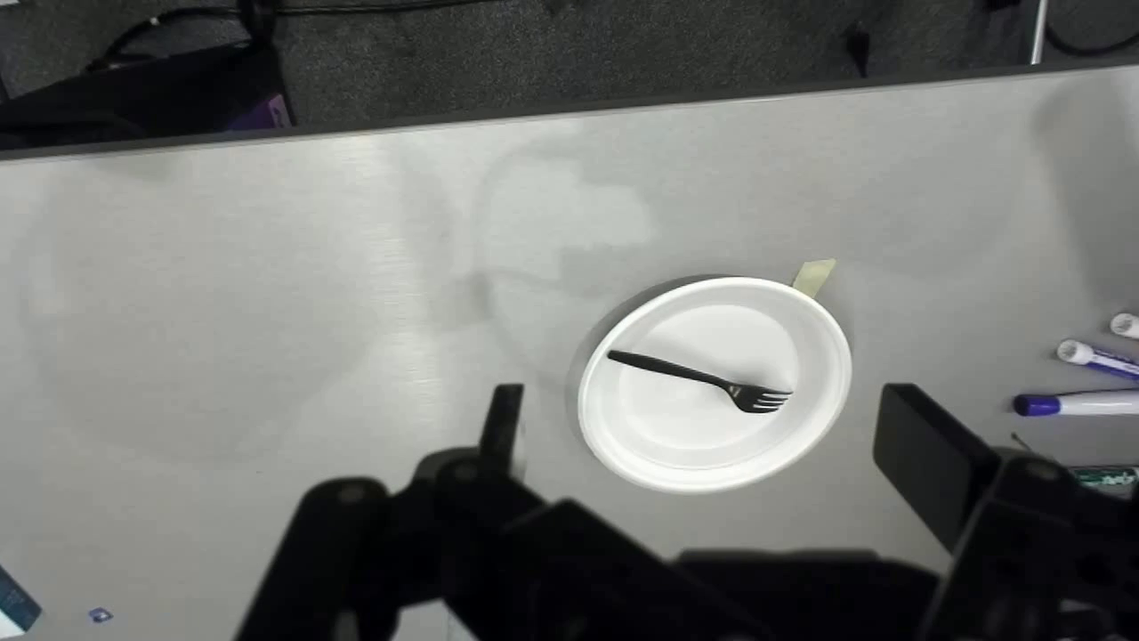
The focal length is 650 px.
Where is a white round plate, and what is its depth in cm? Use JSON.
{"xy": [695, 477], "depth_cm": 59.5}
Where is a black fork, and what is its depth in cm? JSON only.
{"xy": [677, 370], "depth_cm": 52.8}
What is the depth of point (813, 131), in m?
0.454
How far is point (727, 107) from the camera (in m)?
0.443
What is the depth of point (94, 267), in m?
0.481
